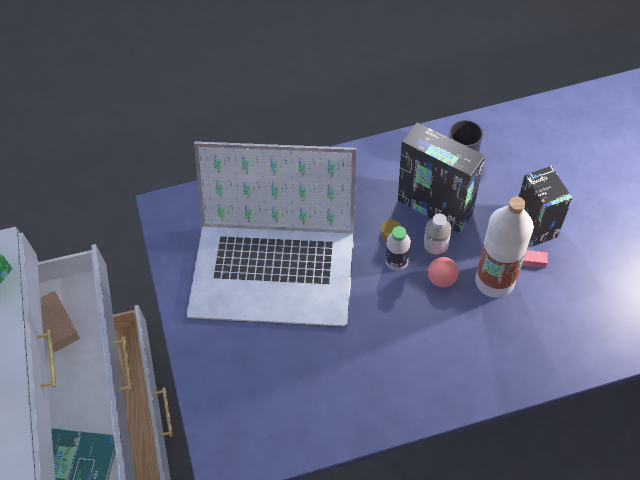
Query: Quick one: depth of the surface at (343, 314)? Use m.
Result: 1.86 metres
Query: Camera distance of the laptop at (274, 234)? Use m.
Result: 1.97 metres
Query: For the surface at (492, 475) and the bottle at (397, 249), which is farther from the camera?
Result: The surface at (492, 475)
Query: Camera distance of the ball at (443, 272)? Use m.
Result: 1.85 metres
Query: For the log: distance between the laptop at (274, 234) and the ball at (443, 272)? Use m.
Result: 0.40 metres
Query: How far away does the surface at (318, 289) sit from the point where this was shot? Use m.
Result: 1.89 metres
